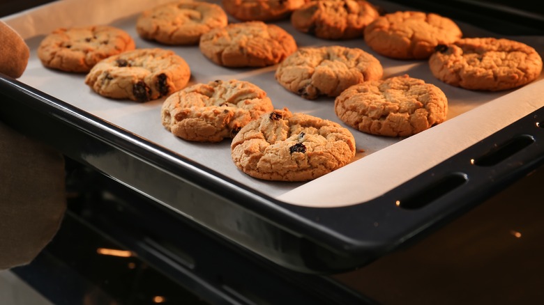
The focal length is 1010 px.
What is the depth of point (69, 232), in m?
0.768
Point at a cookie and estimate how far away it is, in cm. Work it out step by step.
Position in the image: (291, 146)
Opposite edges: (231, 149), (353, 145)
Size in the image = sqrt((353 - 231)^2 + (149 - 145)^2) = 122 px
Physical size ≈ 7.3 cm
Distance from the camera = focal length * physical size / size in the image = 1010 * 7.3 / 122 = 60.4 cm
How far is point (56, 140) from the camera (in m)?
0.599
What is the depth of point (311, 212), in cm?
48.3
